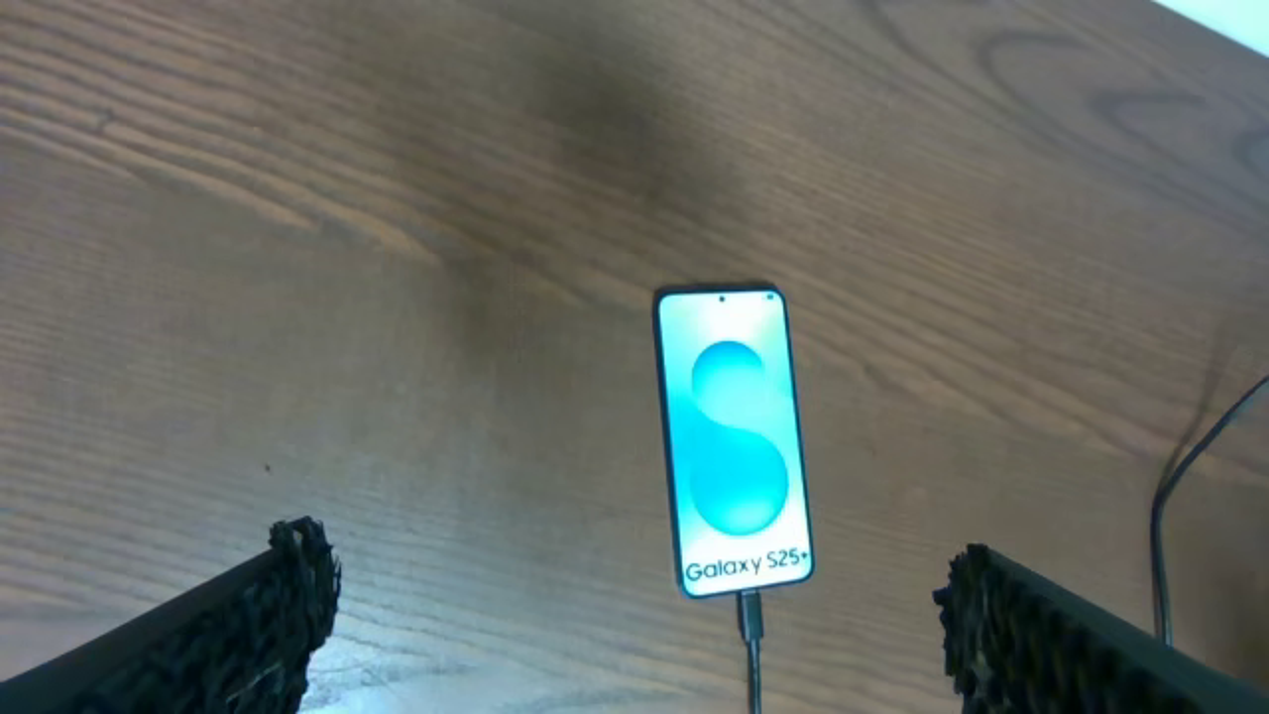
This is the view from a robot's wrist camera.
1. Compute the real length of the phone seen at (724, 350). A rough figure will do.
158 millimetres
